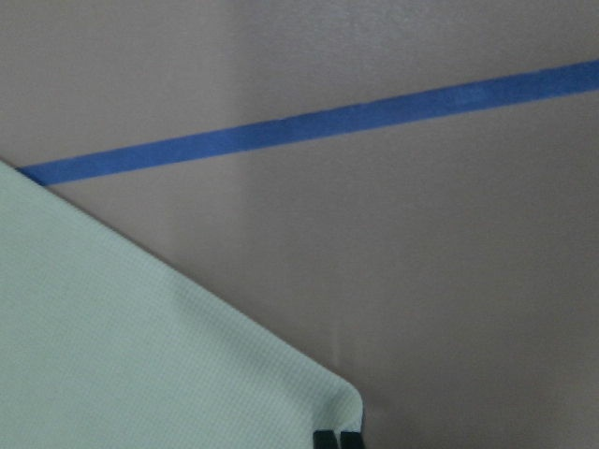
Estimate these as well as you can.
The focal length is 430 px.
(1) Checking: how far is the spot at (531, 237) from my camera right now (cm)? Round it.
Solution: It's roughly 15 centimetres from the lens.
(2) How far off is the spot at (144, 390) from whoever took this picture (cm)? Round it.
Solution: 19 centimetres or so.
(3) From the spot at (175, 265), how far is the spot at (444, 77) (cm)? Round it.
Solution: About 13 centimetres, straight-line.
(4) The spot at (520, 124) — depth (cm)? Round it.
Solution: Somewhere near 15 centimetres.
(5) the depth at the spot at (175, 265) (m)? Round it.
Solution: 0.18 metres.
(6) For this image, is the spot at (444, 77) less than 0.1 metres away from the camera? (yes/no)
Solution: No
